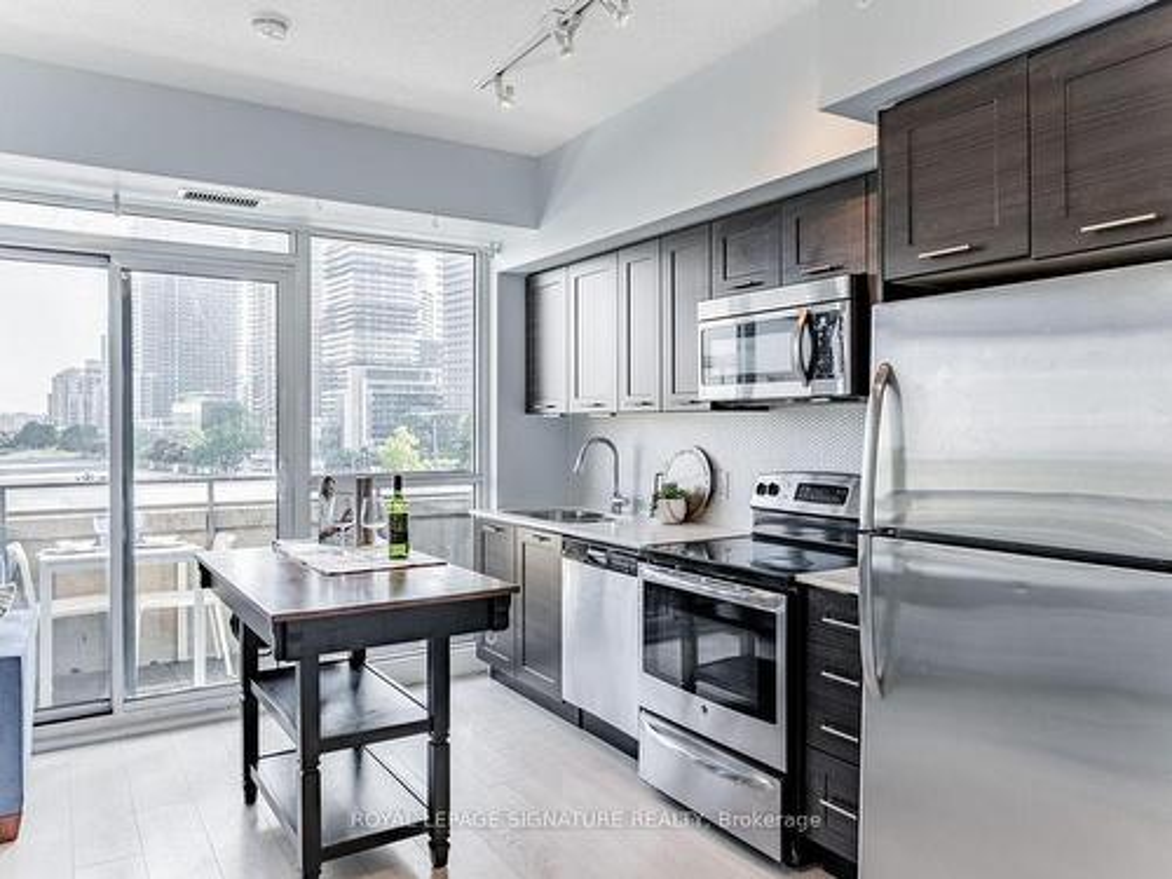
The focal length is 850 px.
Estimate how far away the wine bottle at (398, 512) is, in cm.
309.4
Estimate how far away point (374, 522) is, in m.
3.393
